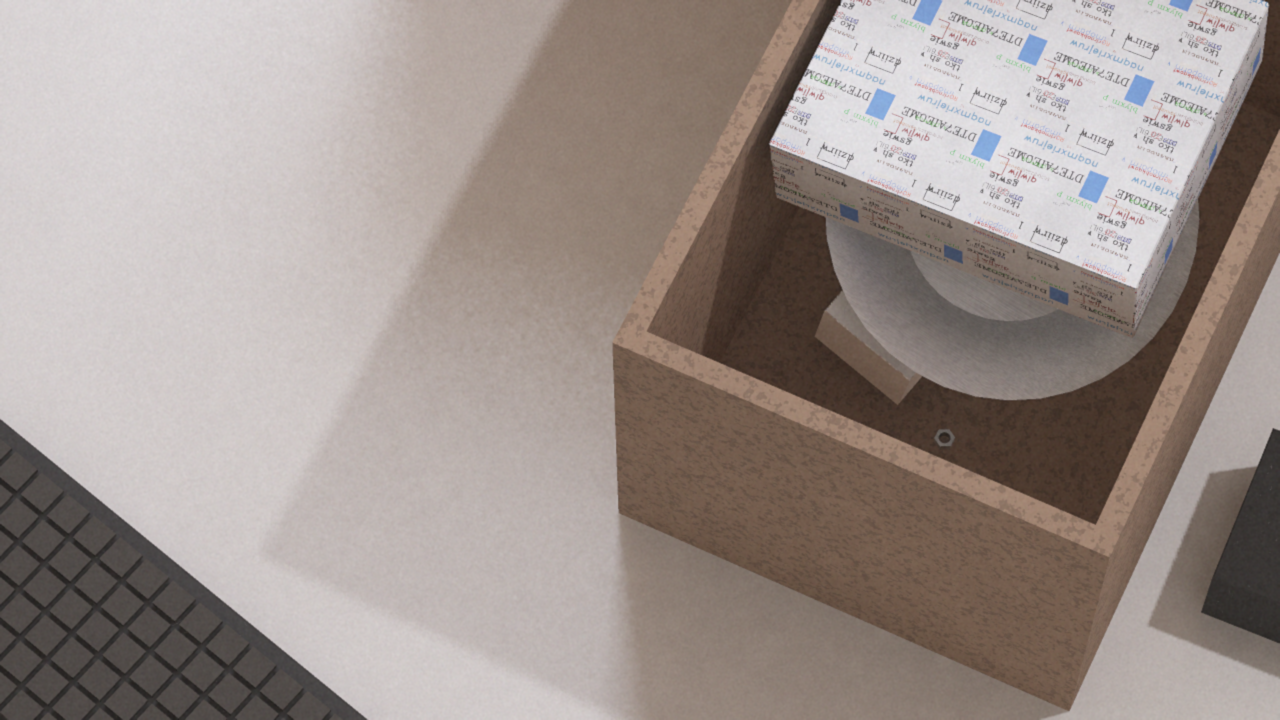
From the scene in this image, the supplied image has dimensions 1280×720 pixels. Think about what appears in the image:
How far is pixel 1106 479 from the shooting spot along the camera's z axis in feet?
7.21

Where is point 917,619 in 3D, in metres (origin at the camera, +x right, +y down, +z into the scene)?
(0.143, 0.134, 2.132)

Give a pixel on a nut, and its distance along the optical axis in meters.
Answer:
(948,435), 2.206 meters

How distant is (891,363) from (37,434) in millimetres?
463

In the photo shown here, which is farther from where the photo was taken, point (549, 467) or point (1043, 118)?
point (549, 467)

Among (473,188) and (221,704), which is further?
(473,188)

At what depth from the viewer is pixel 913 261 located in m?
2.13

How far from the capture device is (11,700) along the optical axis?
213.7 cm

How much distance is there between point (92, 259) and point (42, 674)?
0.811 feet

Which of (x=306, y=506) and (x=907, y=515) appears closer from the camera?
(x=907, y=515)

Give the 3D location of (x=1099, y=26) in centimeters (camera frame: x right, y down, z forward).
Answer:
(22.8, -16.6, 205.5)

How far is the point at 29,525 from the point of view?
85.71 inches

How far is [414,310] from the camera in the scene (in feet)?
7.37

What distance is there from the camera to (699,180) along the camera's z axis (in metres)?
2.03

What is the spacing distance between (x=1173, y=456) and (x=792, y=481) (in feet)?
0.66

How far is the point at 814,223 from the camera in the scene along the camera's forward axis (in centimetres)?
226.1

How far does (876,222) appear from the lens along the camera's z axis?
207.2cm

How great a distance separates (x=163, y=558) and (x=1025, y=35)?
529mm
